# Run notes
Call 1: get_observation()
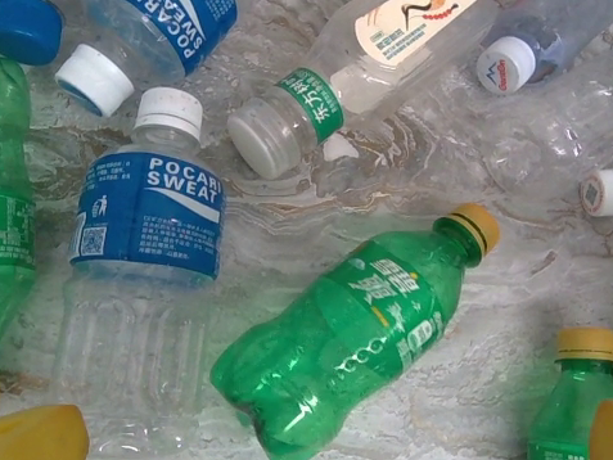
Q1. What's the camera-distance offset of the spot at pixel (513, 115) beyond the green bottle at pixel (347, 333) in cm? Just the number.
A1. 11

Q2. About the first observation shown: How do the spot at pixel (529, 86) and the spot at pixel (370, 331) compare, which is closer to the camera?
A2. spot at pixel (370, 331)

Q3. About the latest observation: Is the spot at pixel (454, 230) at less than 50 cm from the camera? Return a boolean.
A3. True

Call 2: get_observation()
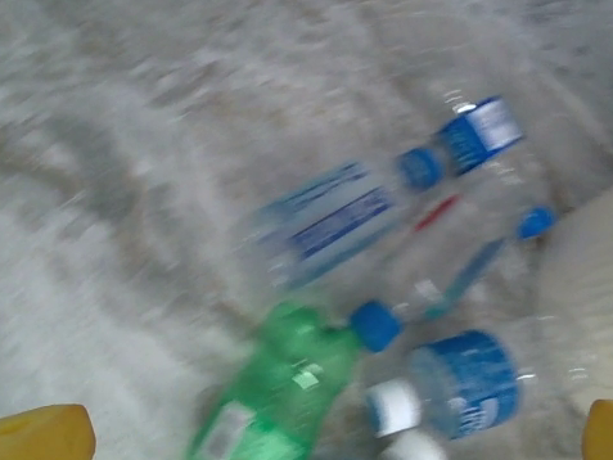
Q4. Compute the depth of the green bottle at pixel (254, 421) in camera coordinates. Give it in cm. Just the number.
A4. 26

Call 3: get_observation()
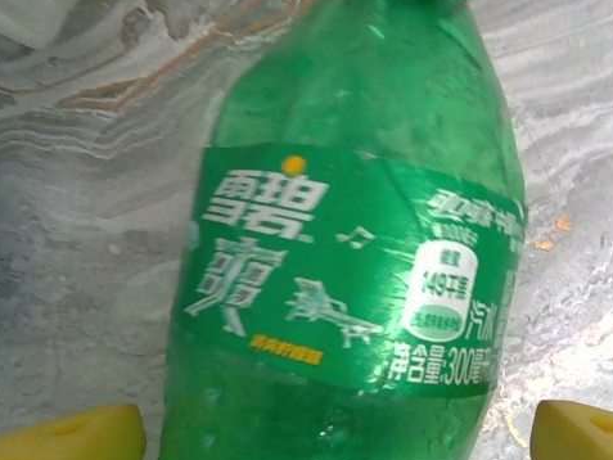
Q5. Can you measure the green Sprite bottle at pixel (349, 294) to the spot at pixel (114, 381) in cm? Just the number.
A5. 9

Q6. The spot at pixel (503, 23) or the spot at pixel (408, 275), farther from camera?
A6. spot at pixel (503, 23)

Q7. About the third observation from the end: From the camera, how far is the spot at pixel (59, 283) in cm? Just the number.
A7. 25

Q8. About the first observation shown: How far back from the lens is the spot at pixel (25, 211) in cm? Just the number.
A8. 22

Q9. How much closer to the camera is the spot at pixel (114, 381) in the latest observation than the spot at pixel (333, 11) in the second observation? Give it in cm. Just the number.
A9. 32

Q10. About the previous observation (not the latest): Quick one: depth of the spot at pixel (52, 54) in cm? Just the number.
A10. 36

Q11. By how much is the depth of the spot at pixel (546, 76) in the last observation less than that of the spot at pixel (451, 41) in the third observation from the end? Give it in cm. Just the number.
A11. 15

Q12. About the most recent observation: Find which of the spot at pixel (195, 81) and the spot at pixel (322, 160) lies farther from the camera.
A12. spot at pixel (195, 81)

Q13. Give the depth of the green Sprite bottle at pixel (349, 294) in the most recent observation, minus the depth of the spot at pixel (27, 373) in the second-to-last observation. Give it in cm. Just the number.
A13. -23

